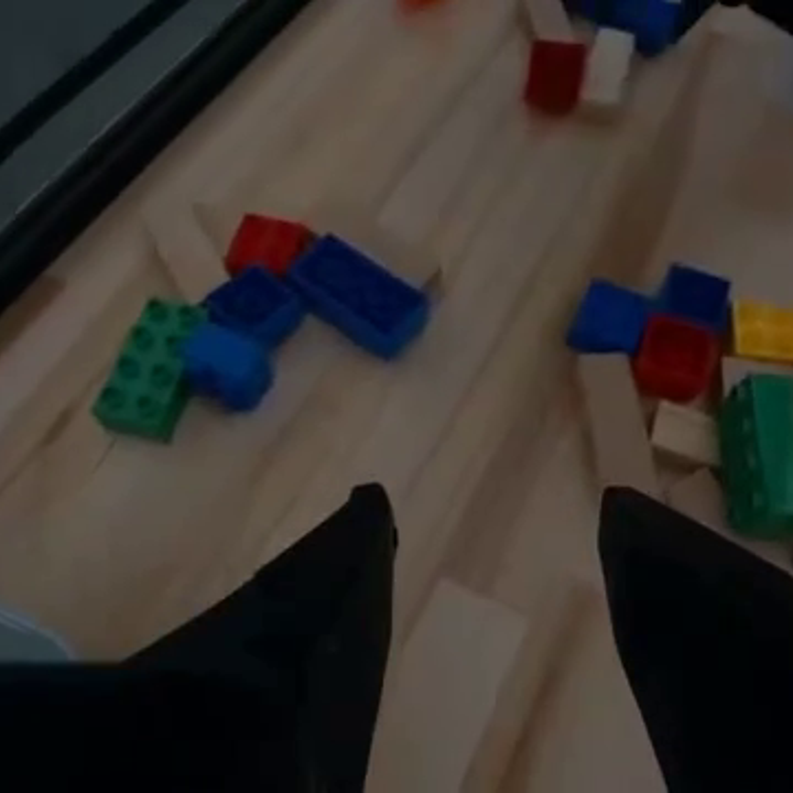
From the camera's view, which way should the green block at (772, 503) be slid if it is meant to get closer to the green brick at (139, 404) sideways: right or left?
left
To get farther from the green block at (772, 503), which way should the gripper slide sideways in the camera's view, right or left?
left
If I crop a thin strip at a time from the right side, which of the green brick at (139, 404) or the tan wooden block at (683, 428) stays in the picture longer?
the green brick
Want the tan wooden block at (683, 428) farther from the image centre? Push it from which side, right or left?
left
